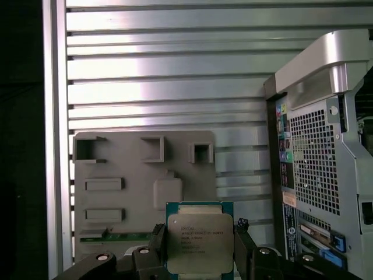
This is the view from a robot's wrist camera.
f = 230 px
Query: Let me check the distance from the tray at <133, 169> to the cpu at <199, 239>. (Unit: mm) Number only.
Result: 231
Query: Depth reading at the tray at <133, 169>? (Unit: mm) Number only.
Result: 359
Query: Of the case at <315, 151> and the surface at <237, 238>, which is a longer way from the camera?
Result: case at <315, 151>
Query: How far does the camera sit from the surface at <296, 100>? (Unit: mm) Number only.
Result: 301
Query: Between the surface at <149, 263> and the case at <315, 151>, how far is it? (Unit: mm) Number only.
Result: 239
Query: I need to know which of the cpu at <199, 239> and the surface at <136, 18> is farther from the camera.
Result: surface at <136, 18>
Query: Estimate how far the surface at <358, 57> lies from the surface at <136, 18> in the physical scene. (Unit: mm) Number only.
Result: 317
